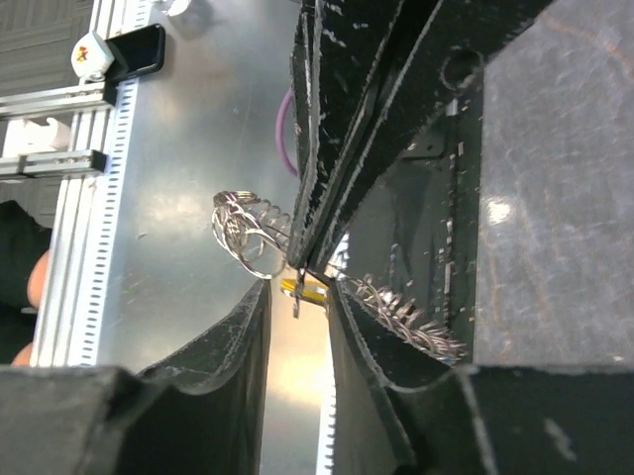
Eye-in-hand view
Query: How far into the scene is the yellow key at pixel (309, 288), counting from the camera (mm)?
Result: about 157 millimetres
Query: farther from camera: the point at (156, 208) than the fringe at pixel (244, 234)?
Result: yes
Query: what is distance between the fringe at pixel (244, 234) and the yellow key at pixel (309, 288)
Give it in mm.
Result: about 42 millimetres
Query: Along the viewing direction, how far away is the point at (536, 195) (mm)?
Result: about 445 millimetres
Query: which is deeper the point at (10, 76) or the point at (411, 82)
Result: the point at (10, 76)
